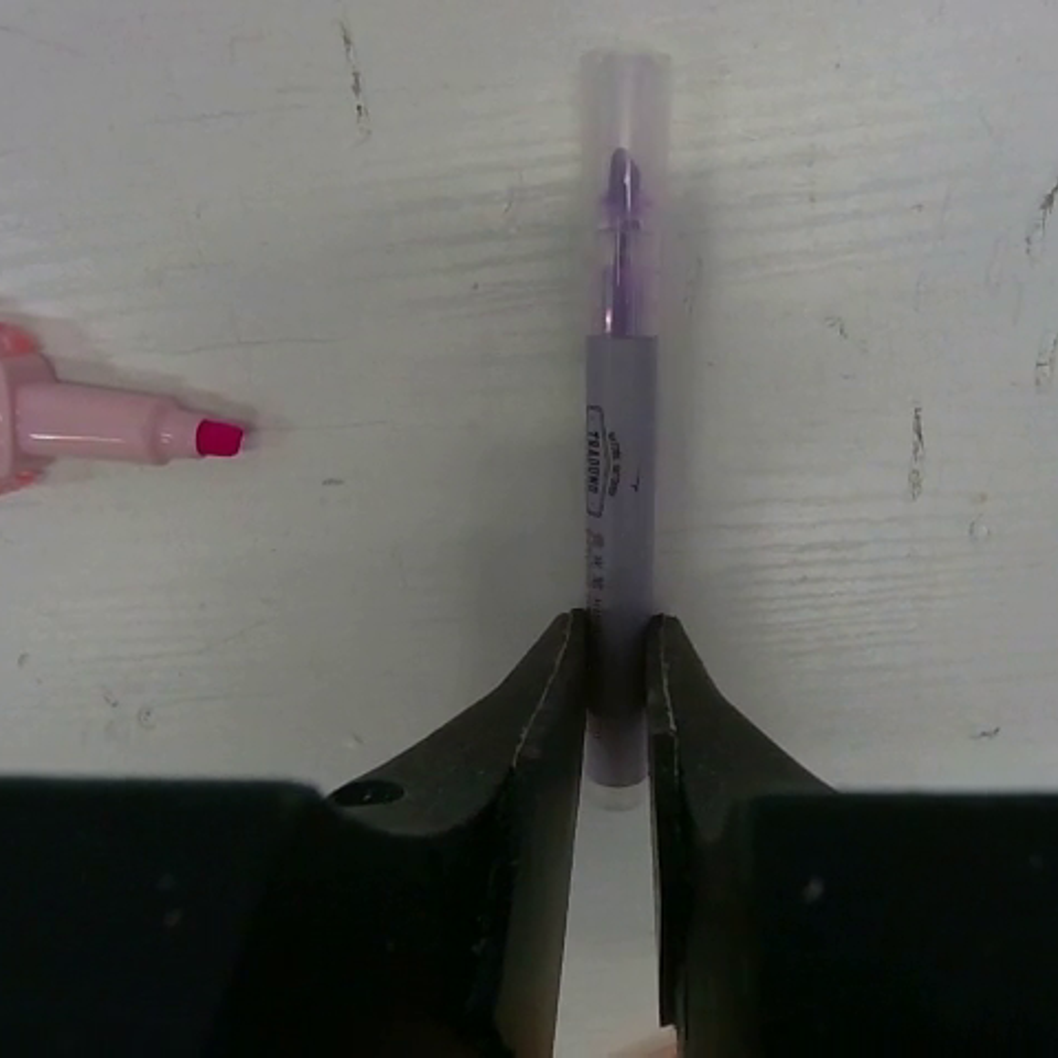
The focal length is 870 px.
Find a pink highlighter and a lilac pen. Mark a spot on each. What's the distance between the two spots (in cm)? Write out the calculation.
Pink highlighter: at (16, 417), depth ≈ 12.9 cm
Lilac pen: at (622, 87), depth ≈ 12.6 cm
Gap in the image plane ≈ 10.4 cm
Depth gap = 12.9 - 12.6 = 0.3 cm
Straight-line distance = √(gap in the image plane² + depth gap²) = √(10.4² + 0.3²) = 10.4 cm
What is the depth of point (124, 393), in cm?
13.2
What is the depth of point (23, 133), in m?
0.126
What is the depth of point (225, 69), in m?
0.124
